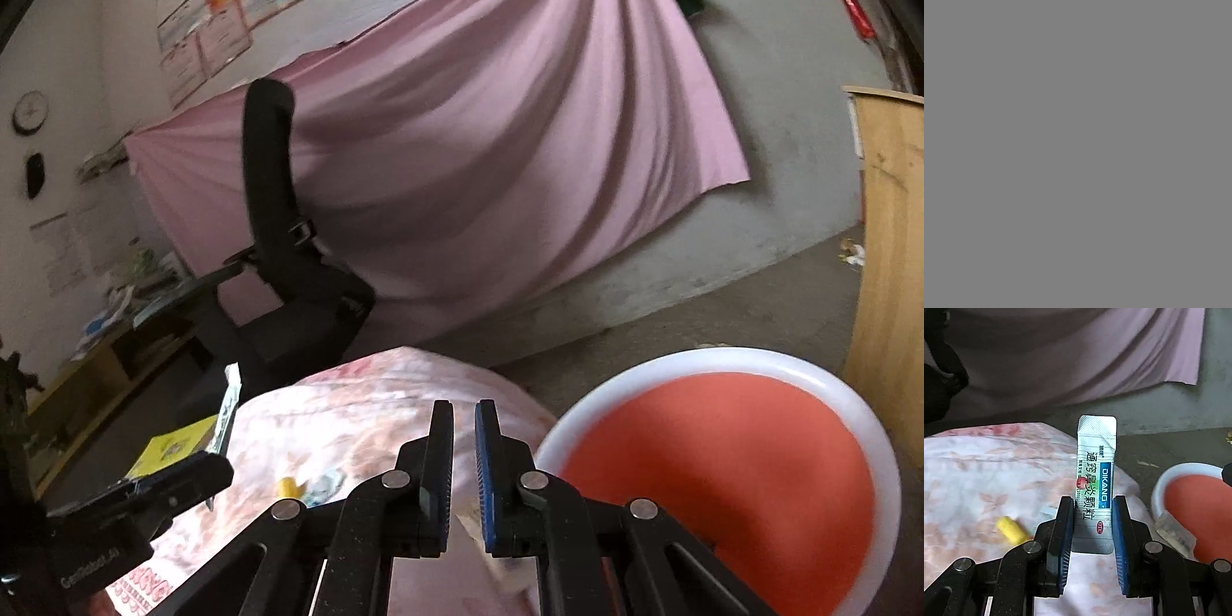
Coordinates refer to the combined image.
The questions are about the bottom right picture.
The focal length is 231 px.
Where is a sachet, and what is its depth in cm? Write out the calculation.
Location: (1096, 484)
Endpoints: (1076, 483), (1113, 485)
Size in pixels = √((1113 - 1076)² + (485 - 483)²) = 37 px
Physical size ≈ 2.0 cm
Depth = focal length × physical size / size in pixels = 231 × 2.0 / 37 = 12.5 cm
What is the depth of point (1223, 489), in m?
0.398
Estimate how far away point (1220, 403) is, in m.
1.652
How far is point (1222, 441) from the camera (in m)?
1.669
